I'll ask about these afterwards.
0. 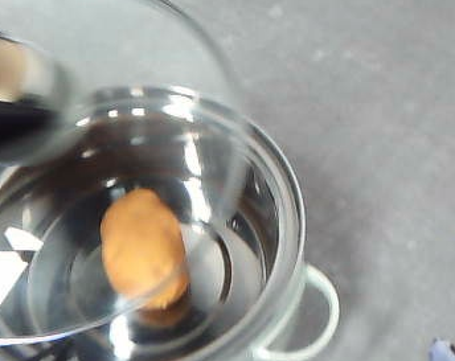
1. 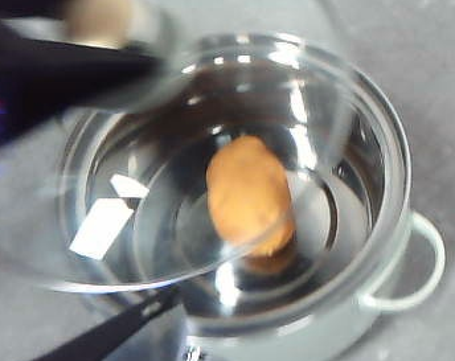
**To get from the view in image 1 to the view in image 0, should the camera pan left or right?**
right

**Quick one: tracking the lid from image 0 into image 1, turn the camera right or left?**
right

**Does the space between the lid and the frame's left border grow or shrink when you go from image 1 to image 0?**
shrink

